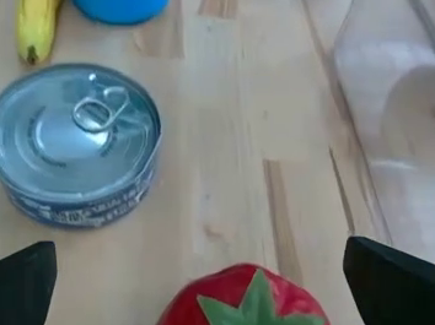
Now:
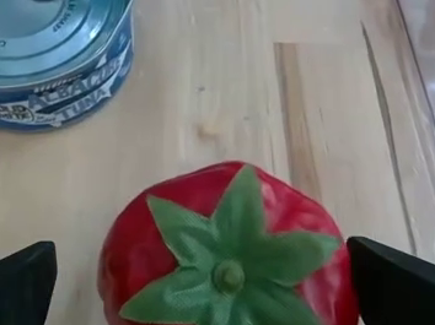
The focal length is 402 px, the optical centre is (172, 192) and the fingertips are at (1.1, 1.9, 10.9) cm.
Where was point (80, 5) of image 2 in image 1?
[121, 137]
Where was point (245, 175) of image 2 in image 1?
[259, 276]
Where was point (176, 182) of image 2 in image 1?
[210, 281]
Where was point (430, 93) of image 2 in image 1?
[382, 204]
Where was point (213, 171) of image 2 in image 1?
[235, 272]
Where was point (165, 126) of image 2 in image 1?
[181, 227]
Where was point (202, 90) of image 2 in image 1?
[208, 198]
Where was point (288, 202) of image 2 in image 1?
[287, 293]
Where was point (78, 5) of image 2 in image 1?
[119, 137]
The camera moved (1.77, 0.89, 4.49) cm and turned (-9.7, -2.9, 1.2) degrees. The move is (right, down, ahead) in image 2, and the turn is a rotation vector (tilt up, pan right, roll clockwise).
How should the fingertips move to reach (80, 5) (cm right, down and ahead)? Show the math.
In image 1: (121, 137)
Lens distortion: small
Corrected for the turn = (121, 137) rotated by (9.7, 2.9, -1.2) degrees = (138, 67)
Parallax in y = 67 - 5 = 62 px
Pixels from centre = 67 - 192 = -125 px
Depth = (focal length × move down - pixels from centre × move ahead) / parallax = (402 × 0.89 - (-125) × 4.49) / 62 = (357.78 - (-561.25)) / 62 = 919.03 / 62 = 14.8 cm
Right of the camera = (x - centre x) × depth / focal length = (80 - 172) × 14.8 / 402 = -3.4 cm
Down from the camera = (y - centre y) × depth / focal length = (5 - 192) × 14.8 / 402 = -6.9 cm
From the fingertips = (right, down, depth) - fingertips = (-3.4, -6.9, 14.8) - (1.1, 1.9, 10.9) = (-4.5, -8.8, 3.9) cm
Would the fingertips close on that exact spot? no
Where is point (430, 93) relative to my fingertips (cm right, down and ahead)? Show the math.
In image 1: (382, 204)
Lens distortion: small
Corrected for the turn = (382, 204) rotated by (9.7, 2.9, -1.2) degrees = (411, 130)
Parallax in y = 130 - 93 = 37 px
Pixels from centre = 130 - 192 = -62 px
Depth = (focal length × move down - pixels from centre × move ahead) / parallax = (402 × 0.89 - (-62) × 4.49) / 37 = (357.78 - (-278.38)) / 37 = 636.16 / 37 = 17.2 cm
Right of the camera ≈ 11.2 cm
Down from the camera ≈ -4.3 cm
From the fingertips = (right, down, depth) - fingertips = (11.2, -4.3, 17.2) - (1.1, 1.9, 10.9) = (10.1, -6.2, 6.3) cm
Would the fingertips close on that exact spot? no
